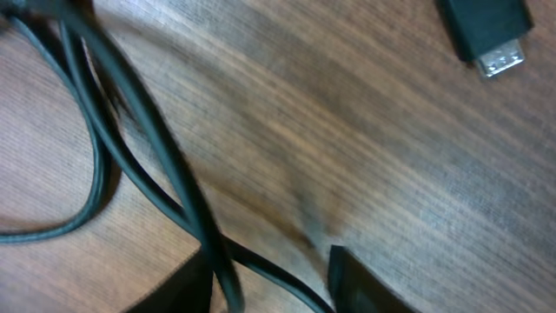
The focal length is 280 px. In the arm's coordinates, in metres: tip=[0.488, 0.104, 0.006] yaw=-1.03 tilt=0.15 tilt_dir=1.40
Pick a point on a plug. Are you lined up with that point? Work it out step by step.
Plug: at (487, 23)
Where the gripper would land: (279, 233)
Error right in the picture ≈ 0.055 m
Error up in the picture ≈ 0.073 m
Picture right, in the arm's axes = (cos(yaw), sin(yaw)) = (cos(-1.03), sin(-1.03)) = (0.515, -0.857)
Picture up, in the arm's axes = (-sin(yaw), cos(yaw)) = (0.857, 0.515)
Move = error right · picture right + error up · picture up = 0.055 · (0.515, -0.857) + 0.073 · (0.857, 0.515) = (0.091, -0.010) m
New position = tip + move = (0.488, 0.104) + (0.091, -0.010) = (0.579, 0.094) m
Distance to move = √(0.091² + (-0.010)²) = 0.092 m
Lined up (within 0.02 m)? 0.092 ≥ 0.02, so no
